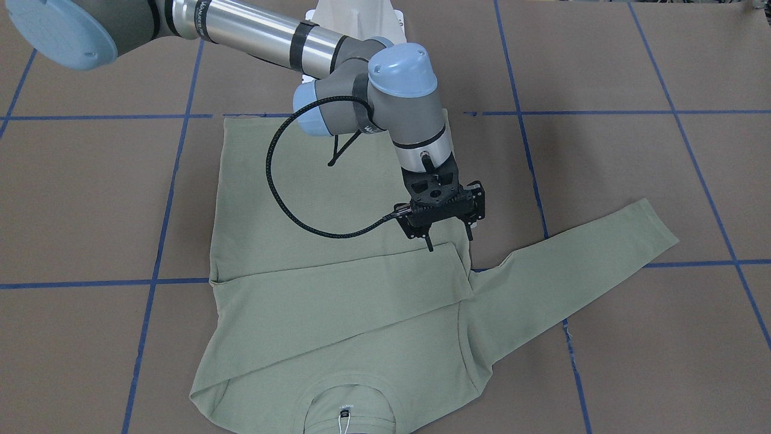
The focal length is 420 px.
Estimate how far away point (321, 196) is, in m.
0.889
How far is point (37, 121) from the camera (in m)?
0.952
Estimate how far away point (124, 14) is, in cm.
59.0
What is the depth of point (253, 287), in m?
0.806
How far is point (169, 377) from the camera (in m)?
0.744
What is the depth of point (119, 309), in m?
0.785
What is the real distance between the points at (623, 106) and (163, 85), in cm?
114.3
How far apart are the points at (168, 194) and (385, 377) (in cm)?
59.1
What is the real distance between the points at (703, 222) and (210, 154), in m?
1.107
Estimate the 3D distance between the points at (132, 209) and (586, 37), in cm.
121.5
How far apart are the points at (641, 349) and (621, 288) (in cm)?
12.0
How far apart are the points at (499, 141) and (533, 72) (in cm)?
24.9
